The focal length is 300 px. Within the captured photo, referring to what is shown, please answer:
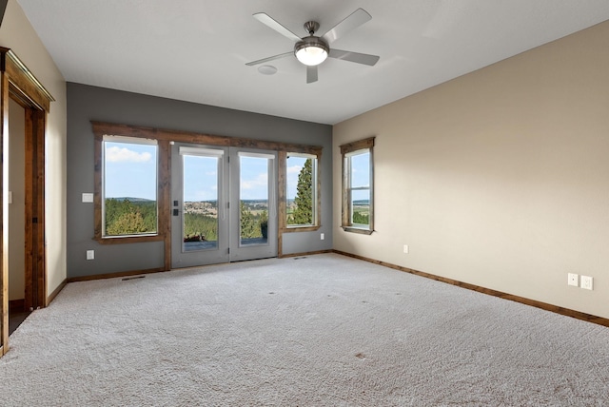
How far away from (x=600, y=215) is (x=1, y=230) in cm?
489

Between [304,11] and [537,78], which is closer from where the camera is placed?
[304,11]

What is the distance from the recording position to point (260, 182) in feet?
18.2

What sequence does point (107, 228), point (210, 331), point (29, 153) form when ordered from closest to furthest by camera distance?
point (210, 331)
point (29, 153)
point (107, 228)

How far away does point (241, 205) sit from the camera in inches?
209

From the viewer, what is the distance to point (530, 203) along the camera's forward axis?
10.5ft

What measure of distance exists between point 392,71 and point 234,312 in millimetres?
3359

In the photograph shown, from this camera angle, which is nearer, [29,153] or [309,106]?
[29,153]

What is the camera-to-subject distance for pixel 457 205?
3.96 m

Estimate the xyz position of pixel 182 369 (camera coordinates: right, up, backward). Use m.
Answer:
(-0.80, -1.09, -1.97)

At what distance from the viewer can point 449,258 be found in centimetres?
405

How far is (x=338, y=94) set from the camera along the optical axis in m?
4.58

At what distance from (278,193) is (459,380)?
429 cm

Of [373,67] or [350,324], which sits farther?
[373,67]

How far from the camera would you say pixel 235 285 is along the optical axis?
12.8 feet

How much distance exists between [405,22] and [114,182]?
4265 mm

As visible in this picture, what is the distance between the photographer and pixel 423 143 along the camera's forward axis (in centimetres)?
441

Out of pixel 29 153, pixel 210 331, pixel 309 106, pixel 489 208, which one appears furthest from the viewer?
pixel 309 106

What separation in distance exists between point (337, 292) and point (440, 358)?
5.27 ft

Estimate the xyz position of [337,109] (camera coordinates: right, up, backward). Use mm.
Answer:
(582, 1663, -5328)

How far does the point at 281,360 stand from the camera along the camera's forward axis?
2.08 metres

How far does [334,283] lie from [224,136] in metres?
3.08

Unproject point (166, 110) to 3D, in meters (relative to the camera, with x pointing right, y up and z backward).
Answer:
(-2.17, 1.46, -4.71)
